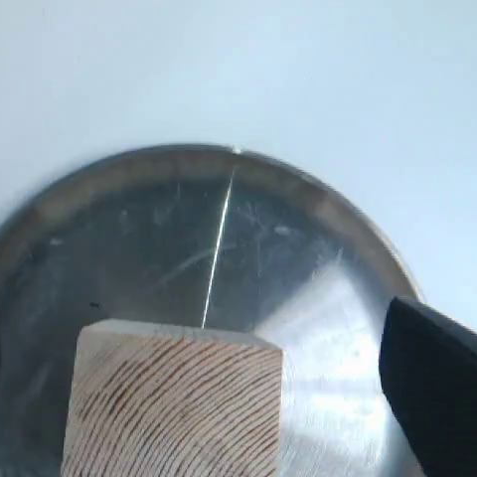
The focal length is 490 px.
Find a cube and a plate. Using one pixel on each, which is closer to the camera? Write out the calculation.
Cube: at (176, 407), depth ≈ 18.7 cm
Plate: at (166, 220), depth ≈ 27.5 cm
Compare the depths: 18.7 < 27.5
Closer to the camera: cube
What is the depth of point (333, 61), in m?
0.292
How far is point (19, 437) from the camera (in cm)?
25.6
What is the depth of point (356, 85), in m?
0.290
